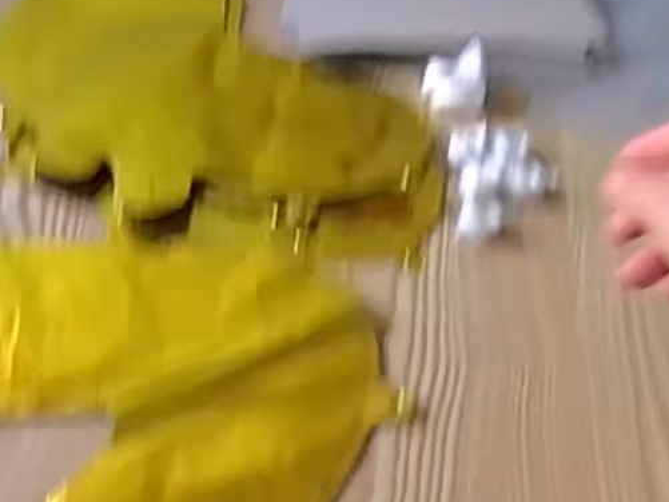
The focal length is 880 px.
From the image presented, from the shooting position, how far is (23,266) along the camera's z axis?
44.1cm

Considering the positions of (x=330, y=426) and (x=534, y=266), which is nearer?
(x=330, y=426)

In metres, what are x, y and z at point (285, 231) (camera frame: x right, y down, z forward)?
(-0.027, -0.010, 0.466)

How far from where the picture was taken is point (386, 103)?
53.4cm

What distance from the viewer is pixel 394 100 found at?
53.6cm

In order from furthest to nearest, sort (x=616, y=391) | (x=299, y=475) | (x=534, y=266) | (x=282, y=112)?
1. (x=282, y=112)
2. (x=534, y=266)
3. (x=616, y=391)
4. (x=299, y=475)

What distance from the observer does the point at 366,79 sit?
0.55 metres

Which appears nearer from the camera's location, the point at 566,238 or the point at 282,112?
the point at 566,238

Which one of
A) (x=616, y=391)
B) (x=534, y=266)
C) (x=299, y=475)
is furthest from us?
(x=534, y=266)

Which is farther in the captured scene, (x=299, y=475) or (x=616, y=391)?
(x=616, y=391)

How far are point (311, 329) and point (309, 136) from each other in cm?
13.7

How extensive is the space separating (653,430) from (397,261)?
142 millimetres

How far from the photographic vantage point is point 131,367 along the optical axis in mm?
404

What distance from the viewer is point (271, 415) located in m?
0.39

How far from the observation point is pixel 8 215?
0.47 m

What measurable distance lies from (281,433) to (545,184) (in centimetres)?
21.2

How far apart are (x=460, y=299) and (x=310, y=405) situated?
97mm

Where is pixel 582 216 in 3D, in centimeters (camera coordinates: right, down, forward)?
(13.2, -1.8, 48.1)

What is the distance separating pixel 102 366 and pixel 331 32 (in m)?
0.29

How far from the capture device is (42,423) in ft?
1.25

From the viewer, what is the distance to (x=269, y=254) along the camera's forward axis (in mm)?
453

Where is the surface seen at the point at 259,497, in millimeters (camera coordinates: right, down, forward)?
(-31, 101, 362)
